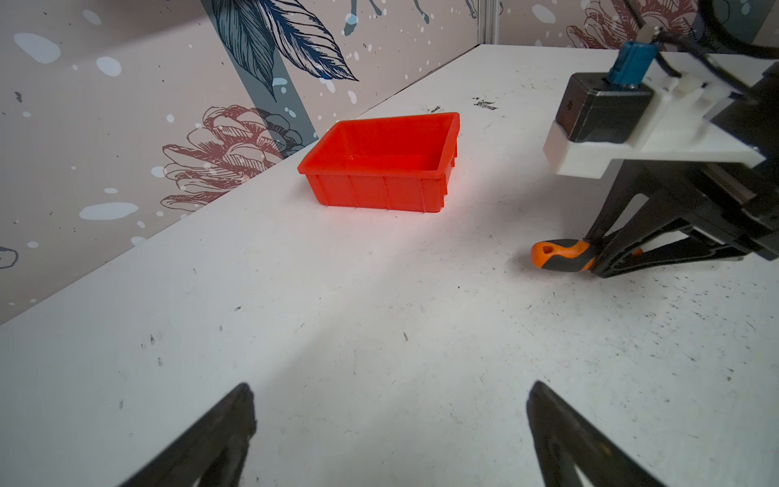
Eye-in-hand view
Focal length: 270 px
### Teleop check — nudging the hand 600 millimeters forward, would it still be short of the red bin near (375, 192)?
no

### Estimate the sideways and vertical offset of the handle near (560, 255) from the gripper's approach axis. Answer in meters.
0.141 meters right, then 0.021 meters down

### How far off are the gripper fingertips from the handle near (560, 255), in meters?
0.191 meters

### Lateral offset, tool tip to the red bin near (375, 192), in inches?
0.4 inches left

